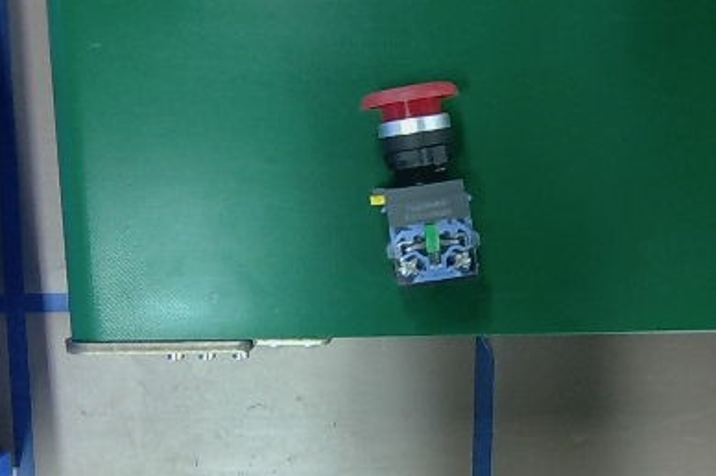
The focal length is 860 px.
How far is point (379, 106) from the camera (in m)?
0.357
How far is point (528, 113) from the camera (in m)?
0.361
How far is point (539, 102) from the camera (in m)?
0.360
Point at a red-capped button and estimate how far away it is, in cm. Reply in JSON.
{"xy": [417, 98], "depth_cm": 35.3}
